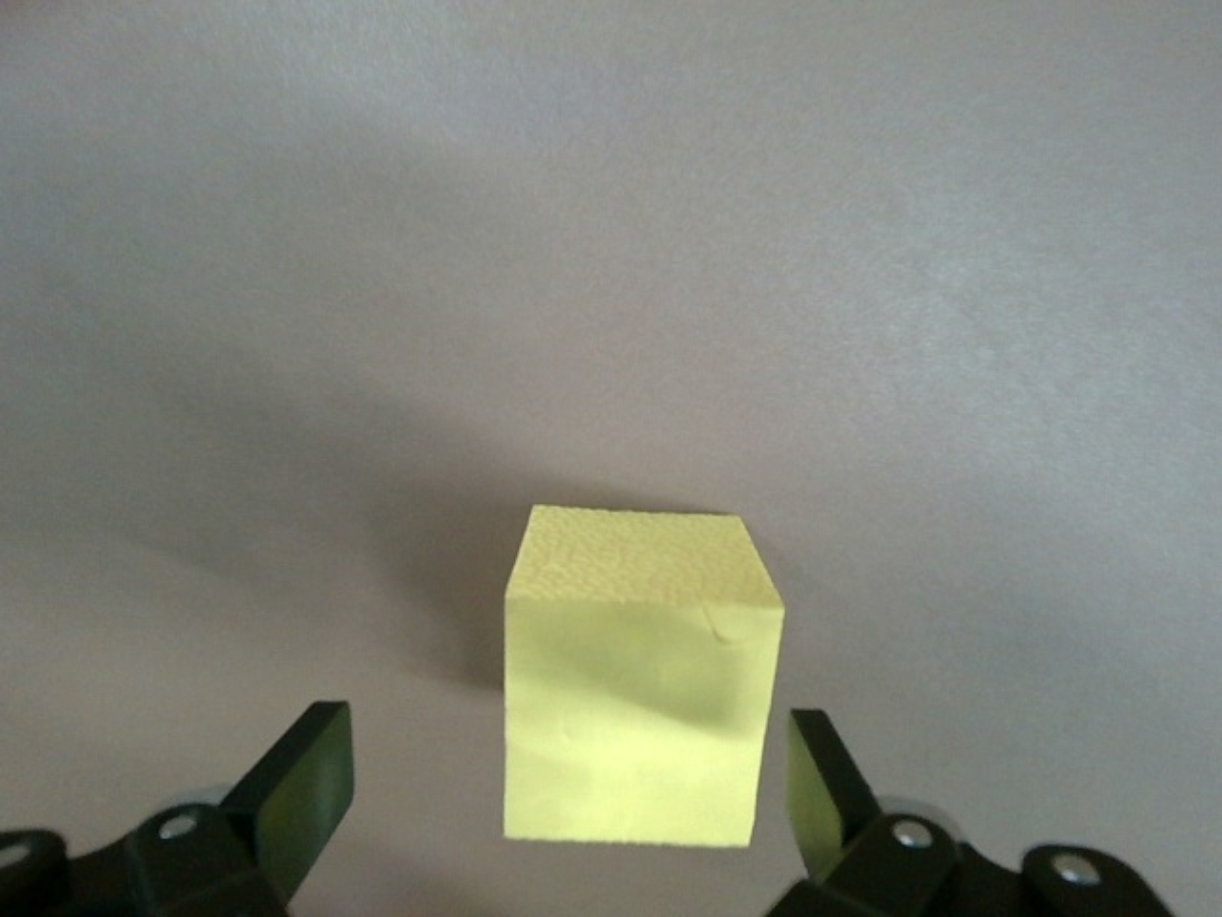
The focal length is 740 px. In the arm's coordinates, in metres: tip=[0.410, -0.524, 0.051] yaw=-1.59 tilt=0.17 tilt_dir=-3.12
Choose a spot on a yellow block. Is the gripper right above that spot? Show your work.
Yellow block: at (634, 679)
Where the gripper would land: (570, 746)
Gap right in the image: about 0.015 m
Gap up in the image: about 0.018 m
Image right, in the arm's axes = (cos(yaw), sin(yaw)) = (cos(-1.59), sin(-1.59)) = (-0.019, -1.000)
Image up, in the arm's axes = (-sin(yaw), cos(yaw)) = (1.000, -0.019)
Move = gap right * image right + gap up * image up = 0.015 * (-0.019, -1.000) + 0.018 * (1.000, -0.019) = (0.018, -0.015) m
New position = tip + move = (0.410, -0.524) + (0.018, -0.015) = (0.428, -0.539) m
Distance to move = sqrt(0.018^2 + (-0.015)^2) = 0.023 m
Lined up (within 0.02 m)? 0.023 >= 0.02, so no
